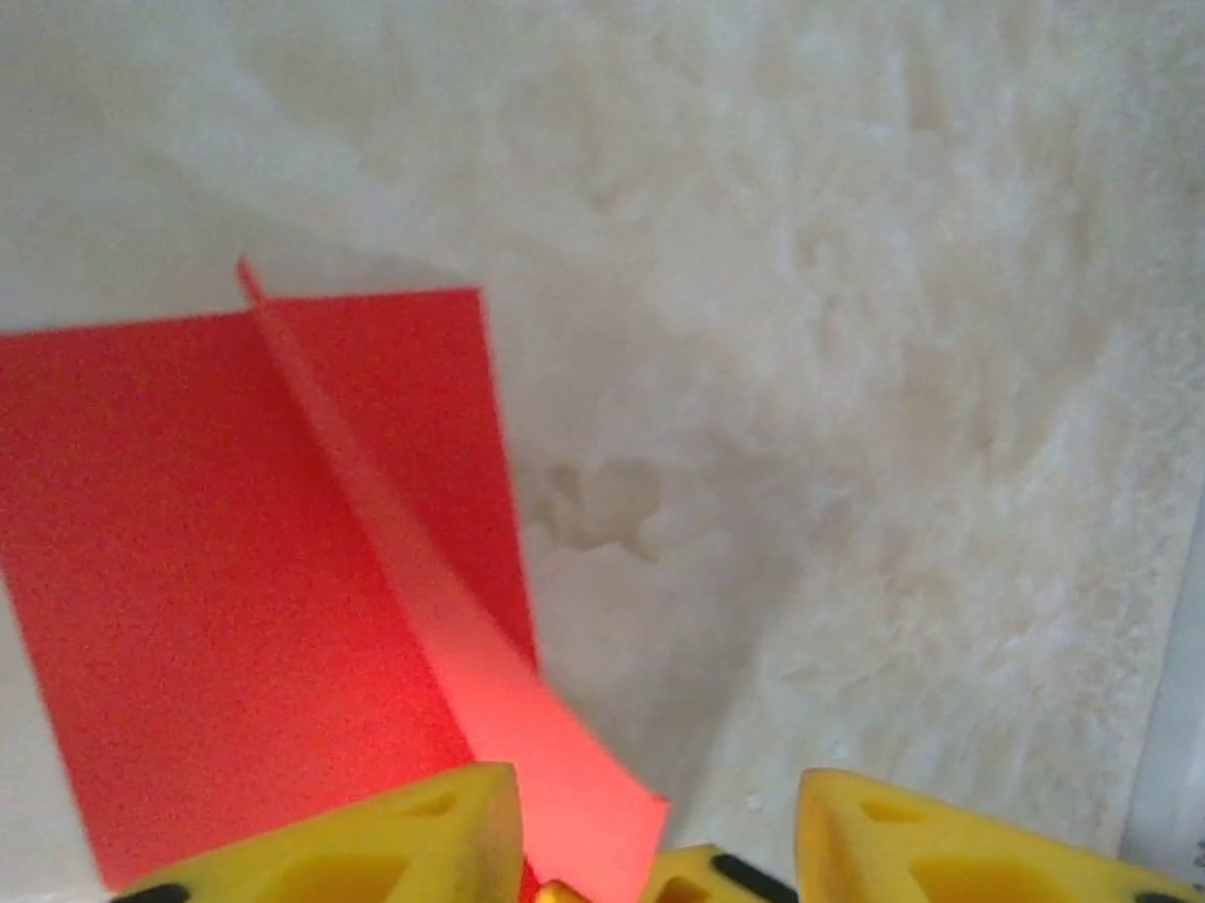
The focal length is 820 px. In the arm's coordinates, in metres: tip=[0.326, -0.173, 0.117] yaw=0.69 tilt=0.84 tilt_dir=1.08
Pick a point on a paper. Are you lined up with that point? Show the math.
Paper: at (230, 522)
Spot straight below the gripper: (295, 618)
Error right in the picture ≈ -0.011 m
Error up in the picture ≈ 0.021 m
Picture right, in the arm's axes = (cos(yaw), sin(yaw)) = (cos(0.69), sin(0.69)) = (0.771, 0.637)
Picture up, in the arm's axes = (-sin(yaw), cos(yaw)) = (-0.637, 0.771)
Move = error right * picture right + error up * picture up = -0.011 * (0.771, 0.637) + 0.021 * (-0.637, 0.771) = (-0.022, 0.009) m
New position = tip + move = (0.326, -0.173) + (-0.022, 0.009) = (0.304, -0.164) m
Length of the move = sqrt((-0.022)^2 + 0.009^2) = 0.024 m
Lined up (within 0.02 m)? 0.024 >= 0.02, so no
